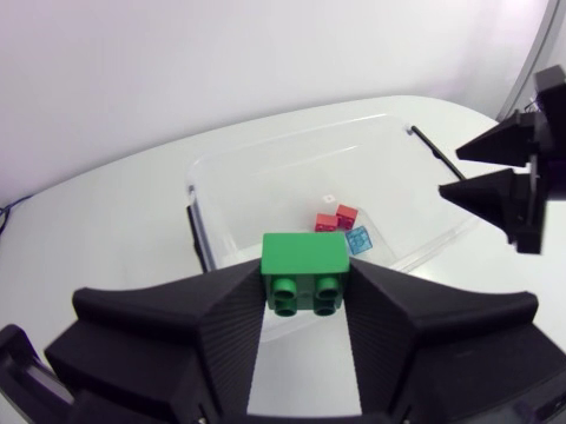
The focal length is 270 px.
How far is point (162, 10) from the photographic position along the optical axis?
12.73 inches

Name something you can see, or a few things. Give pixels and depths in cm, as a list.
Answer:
- held green brick (305, 262): 9.8 cm

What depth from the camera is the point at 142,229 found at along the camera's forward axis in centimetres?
41.8

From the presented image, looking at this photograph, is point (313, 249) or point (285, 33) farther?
point (285, 33)

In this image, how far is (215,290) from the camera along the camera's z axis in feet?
0.206

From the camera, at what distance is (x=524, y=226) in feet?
0.415

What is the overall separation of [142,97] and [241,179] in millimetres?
333

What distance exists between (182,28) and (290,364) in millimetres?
557

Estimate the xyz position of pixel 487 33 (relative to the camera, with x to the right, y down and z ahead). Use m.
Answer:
(0.728, -0.635, 0.584)

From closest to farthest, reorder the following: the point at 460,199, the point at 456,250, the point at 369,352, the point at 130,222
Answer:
1. the point at 369,352
2. the point at 460,199
3. the point at 456,250
4. the point at 130,222

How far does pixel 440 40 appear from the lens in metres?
0.576

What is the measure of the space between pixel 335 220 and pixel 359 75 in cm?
43.8

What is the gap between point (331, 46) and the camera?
51.2 cm

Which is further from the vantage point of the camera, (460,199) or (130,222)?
(130,222)

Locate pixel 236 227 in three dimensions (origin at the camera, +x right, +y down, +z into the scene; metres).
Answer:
(-0.063, 0.022, 0.357)

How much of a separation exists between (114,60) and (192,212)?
0.371m

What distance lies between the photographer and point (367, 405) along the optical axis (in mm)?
63

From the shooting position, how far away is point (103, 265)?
37.4 centimetres
